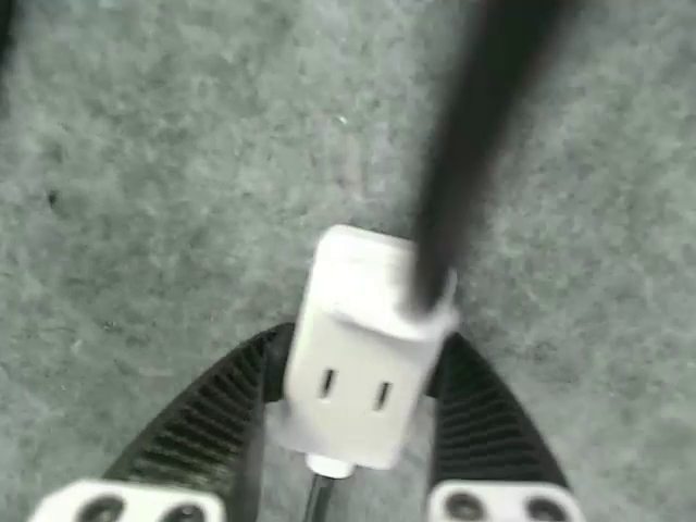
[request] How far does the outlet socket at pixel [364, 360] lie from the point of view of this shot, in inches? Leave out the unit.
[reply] 4.4
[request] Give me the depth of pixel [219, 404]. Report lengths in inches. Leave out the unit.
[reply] 3.8
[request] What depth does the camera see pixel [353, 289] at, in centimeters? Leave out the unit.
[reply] 11.1
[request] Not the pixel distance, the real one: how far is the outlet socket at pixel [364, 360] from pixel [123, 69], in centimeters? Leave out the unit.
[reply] 9.5
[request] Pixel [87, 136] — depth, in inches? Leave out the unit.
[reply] 5.1
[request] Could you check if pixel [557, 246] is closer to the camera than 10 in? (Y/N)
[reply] Y
